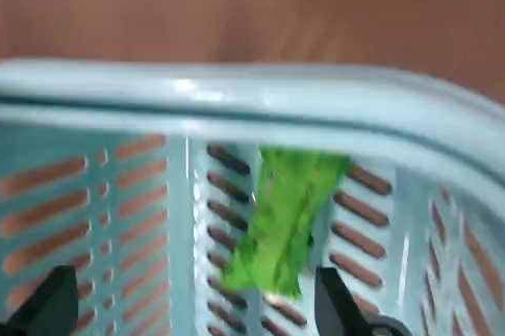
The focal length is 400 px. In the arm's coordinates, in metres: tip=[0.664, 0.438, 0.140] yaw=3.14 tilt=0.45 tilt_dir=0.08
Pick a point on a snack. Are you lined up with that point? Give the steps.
Snack: at (282, 215)
Going straight down, the gripper lands at: (280, 195)
Offset right in the image: about 0.001 m
Offset up in the image: about -0.014 m
Image right, in the arm's axes = (cos(yaw), sin(yaw)) = (cos(3.14), sin(3.14)) = (-1.000, 0.002)
Image up, in the arm's axes = (-sin(yaw), cos(yaw)) = (-0.002, -1.000)
Move = offset right * image right + offset up * image up = 0.001 * (-1.000, 0.002) + (-0.014) * (-0.002, -1.000) = (-0.001, 0.014) m
Goal = tip + move = (0.664, 0.438) + (-0.001, 0.014) = (0.663, 0.452) m
Length of the move = sqrt((-0.001)^2 + 0.014^2) = 0.014 m
Lined up (within 0.02 m)? 0.014 < 0.02, so yes
